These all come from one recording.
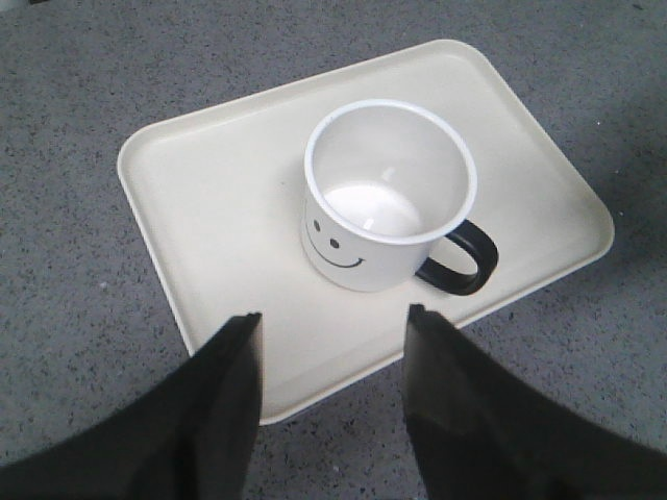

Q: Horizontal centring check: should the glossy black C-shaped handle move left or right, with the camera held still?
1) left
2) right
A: 1
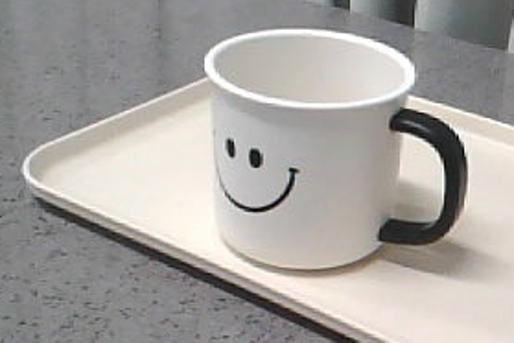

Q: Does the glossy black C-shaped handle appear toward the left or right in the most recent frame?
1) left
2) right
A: 2
